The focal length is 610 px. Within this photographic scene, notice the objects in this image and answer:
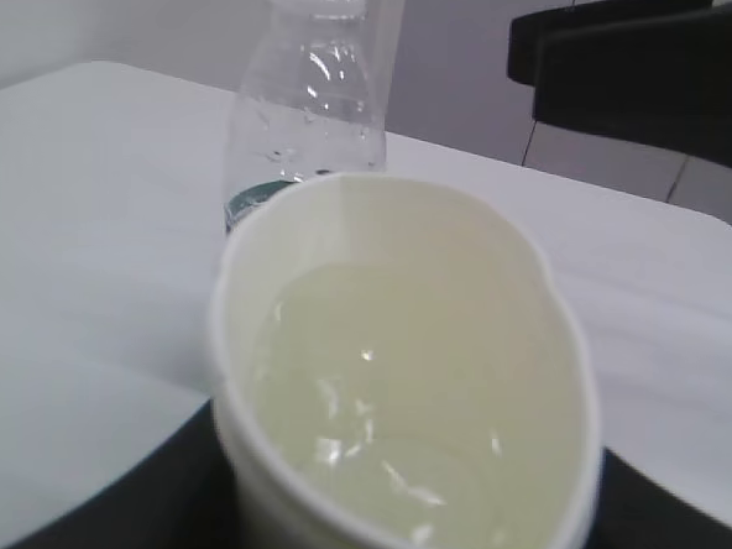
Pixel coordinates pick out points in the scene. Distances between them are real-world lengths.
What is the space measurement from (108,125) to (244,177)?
1.030ft

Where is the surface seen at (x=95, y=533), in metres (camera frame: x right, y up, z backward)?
(-0.029, -0.028, -0.067)

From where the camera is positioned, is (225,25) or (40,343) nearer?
(40,343)

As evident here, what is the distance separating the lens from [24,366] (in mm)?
253

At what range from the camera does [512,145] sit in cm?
164.5

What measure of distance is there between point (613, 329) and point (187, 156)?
1.017 feet

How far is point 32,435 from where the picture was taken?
8.97 inches

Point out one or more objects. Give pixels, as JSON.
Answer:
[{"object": "water", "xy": [393, 430]}]

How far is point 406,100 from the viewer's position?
1.653 m

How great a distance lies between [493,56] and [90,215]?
4.479 feet

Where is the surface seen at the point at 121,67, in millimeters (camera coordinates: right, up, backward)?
(-229, 195, -572)

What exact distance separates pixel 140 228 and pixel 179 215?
0.026 m

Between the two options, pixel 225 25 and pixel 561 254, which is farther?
pixel 225 25

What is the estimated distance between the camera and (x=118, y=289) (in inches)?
12.05

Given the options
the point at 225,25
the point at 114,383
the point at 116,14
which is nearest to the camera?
the point at 114,383

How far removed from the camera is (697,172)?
5.603ft

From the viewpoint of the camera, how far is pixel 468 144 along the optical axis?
5.497 feet

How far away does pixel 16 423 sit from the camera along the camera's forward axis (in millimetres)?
231
